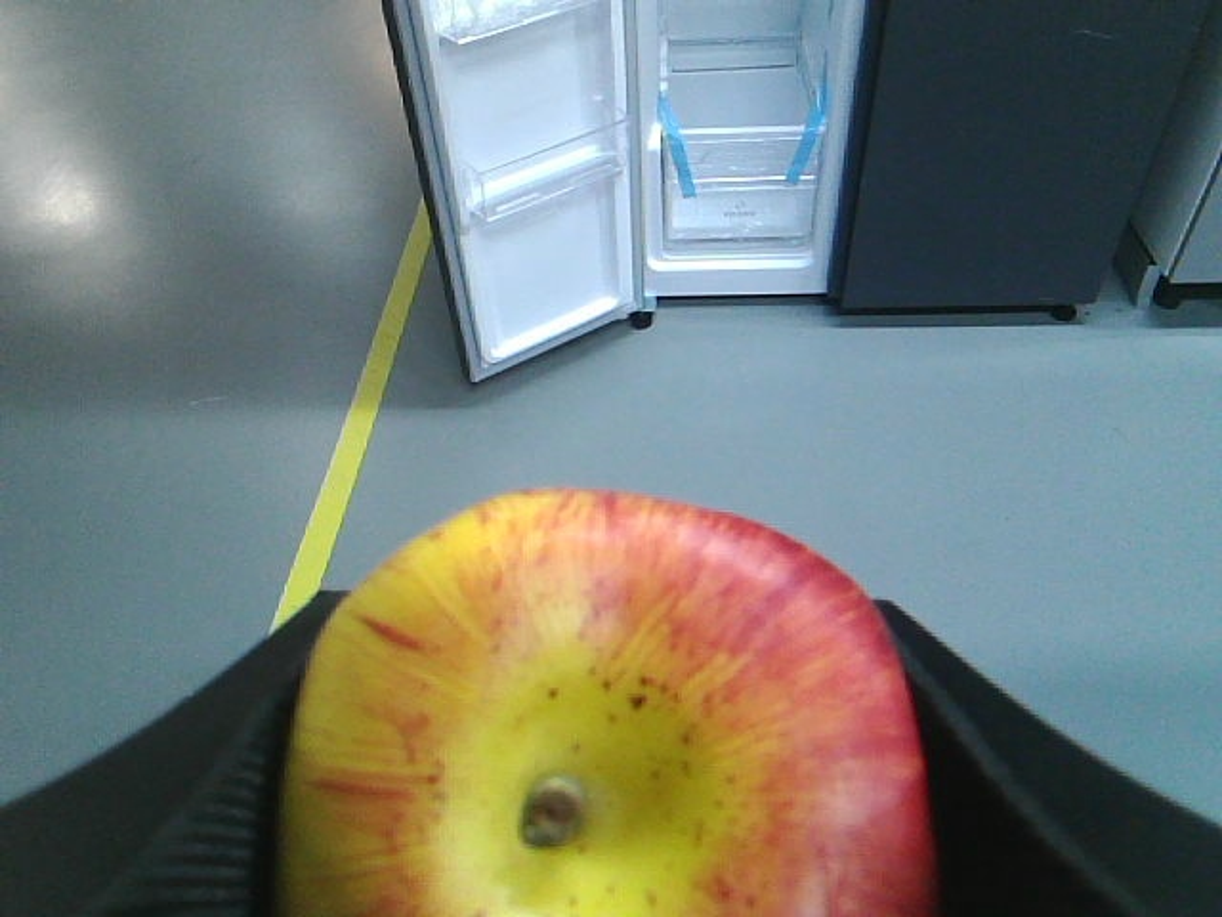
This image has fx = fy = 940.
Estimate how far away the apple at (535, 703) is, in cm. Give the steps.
Actual size ≈ 5.9 cm
Opposite edges: (298, 703), (909, 703)
Size in the image = 909 - 298 = 611 px
Depth = focal length * actual size / size in the image = 940 * 5.9 / 611 = 9.1 cm
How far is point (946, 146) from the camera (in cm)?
158.6
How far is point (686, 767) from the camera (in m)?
0.087
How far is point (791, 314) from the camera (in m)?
1.891
